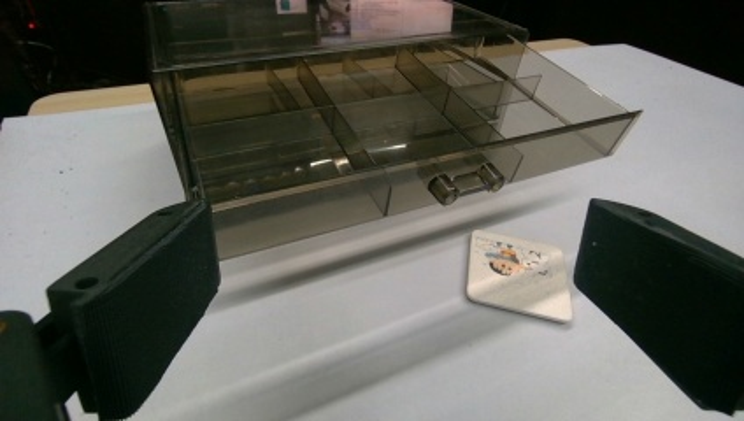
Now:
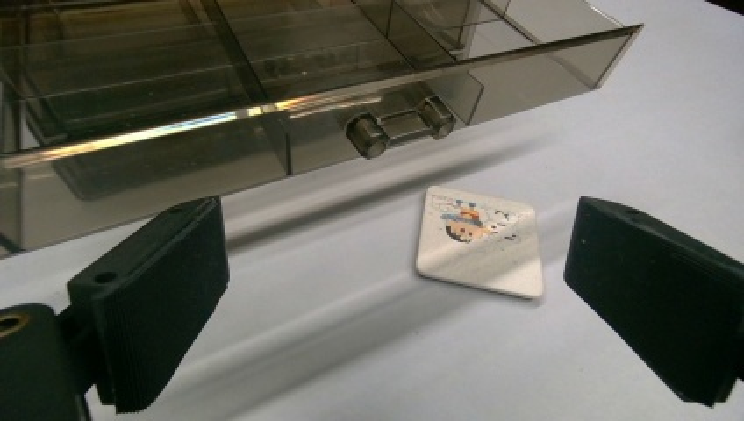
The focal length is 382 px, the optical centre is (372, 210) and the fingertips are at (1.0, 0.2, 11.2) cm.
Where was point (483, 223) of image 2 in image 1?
[520, 261]
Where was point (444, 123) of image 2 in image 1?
[497, 181]
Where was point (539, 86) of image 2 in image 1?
[565, 154]
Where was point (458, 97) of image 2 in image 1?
[504, 162]
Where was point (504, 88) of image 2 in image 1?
[538, 156]
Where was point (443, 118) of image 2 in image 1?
[495, 178]
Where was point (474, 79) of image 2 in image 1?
[517, 150]
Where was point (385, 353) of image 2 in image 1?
[444, 360]
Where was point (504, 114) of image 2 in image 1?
[538, 174]
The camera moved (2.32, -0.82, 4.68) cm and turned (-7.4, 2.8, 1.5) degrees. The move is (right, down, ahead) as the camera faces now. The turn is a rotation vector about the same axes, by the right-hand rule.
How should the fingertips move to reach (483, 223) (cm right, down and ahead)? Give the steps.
Match in image 1: (520, 261)
Lens distortion: small
Without the rotation = (520, 261) rotated by (7.4, -2.8, -1.5) degrees = (498, 207)
Shift in y = 207 - 223 = -16 px
Pixels from centre = 207 - 210 = -3 px
Depth = (focal length * move down - pixels from centre * move ahead) / shift = (382 * (-0.82) - (-3) * 4.68) / (-16) = (-313.24 - (-14.04)) / (-16) = -299.2 / (-16) = 18.7 cm
Right of the camera = (x - centre x) * depth / focal length = (483 - 372) * 18.7 / 382 = 5.4 cm
Down from the camera = (y - centre y) * depth / focal length = (223 - 210) * 18.7 / 382 = 0.6 cm
Offset = (right, down, depth) - fingertips = (5.4, 0.6, 18.7) - (1.0, 0.2, 11.2) = (4.4, 0.4, 7.5) cm
Would the fingertips close on that exact spot? no
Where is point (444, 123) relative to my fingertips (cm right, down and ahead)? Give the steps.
Match in image 1: (497, 181)
Lens distortion: small
Without the rotation = (497, 181) rotated by (7.4, -2.8, -1.5) degrees = (477, 128)
Shift in x = 477 - 444 = 33 px
Pixels from centre = 477 - 372 = 105 px
Depth = (focal length * move right - pixels from centre * move ahead) / shift = (382 * 2.32 - 105 * 4.68) / 33 = (886.24 - 491.4) / 33 = 394.84 / 33 = 12.0 cm
Right of the camera = (x - centre x) * depth / focal length = (444 - 372) * 12.0 / 382 = 2.3 cm
Down from the camera = (y - centre y) * depth / focal length = (123 - 210) * 12.0 / 382 = -2.7 cm
Offset = (right, down, depth) - fingertips = (2.3, -2.7, 12.0) - (1.0, 0.2, 11.2) = (1.3, -2.9, 0.8) cm
Would the fingertips close on that exact spot? no
